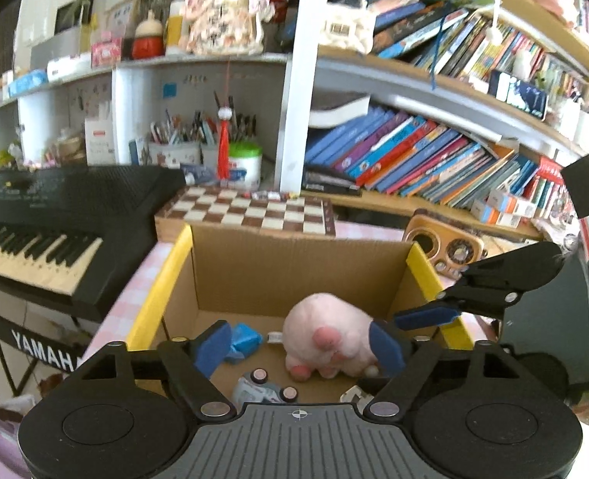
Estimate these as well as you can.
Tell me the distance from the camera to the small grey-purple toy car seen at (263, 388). I'd say 208 millimetres.
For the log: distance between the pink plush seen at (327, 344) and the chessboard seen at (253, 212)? That's roughly 285 millimetres.
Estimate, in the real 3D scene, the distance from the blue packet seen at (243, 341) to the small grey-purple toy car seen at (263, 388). About 66 millimetres apart.
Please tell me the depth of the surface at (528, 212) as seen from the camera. Somewhere near 569 millimetres.
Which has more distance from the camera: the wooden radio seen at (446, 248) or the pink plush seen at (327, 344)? The more distant is the wooden radio.
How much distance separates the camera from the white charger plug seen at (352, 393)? The depth is 221 millimetres.
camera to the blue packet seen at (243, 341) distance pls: Close to 266 millimetres.
